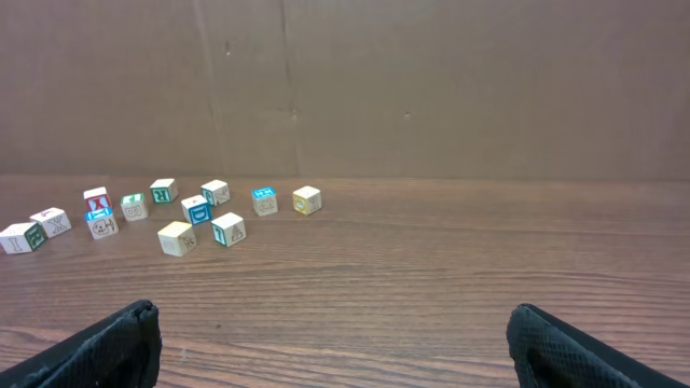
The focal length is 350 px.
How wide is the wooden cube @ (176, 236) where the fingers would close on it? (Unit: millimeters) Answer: I'd estimate 39 mm.
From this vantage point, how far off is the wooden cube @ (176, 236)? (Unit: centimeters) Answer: I'd say 42.9 cm.
